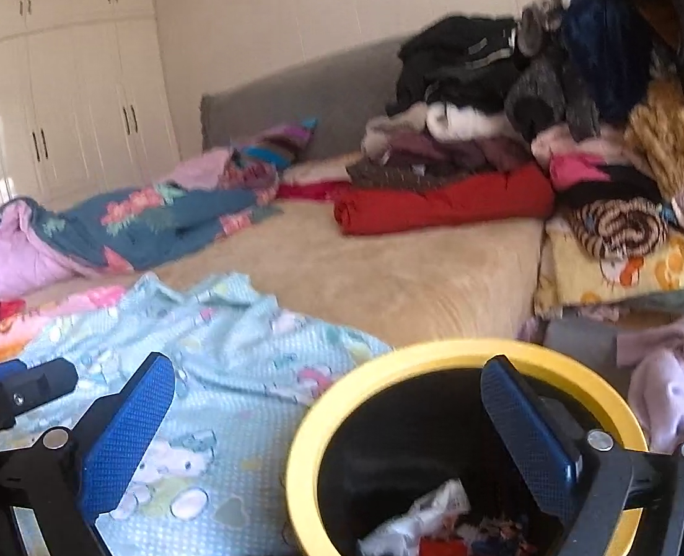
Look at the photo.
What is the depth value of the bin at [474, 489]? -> It's 39.4 centimeters away.
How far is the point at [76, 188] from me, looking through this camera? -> Looks like 232.4 centimeters.
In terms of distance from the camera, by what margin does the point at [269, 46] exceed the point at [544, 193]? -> About 120.5 centimeters.
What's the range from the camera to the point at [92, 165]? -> Roughly 238.9 centimeters from the viewpoint.
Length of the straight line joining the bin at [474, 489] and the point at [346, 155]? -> Around 142.7 centimeters, point to point.
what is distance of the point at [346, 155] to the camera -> 157.6 centimeters, roughly.
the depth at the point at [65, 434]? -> Approximately 7.2 centimeters.
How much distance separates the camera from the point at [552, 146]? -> It's roughly 71.1 centimeters from the lens.
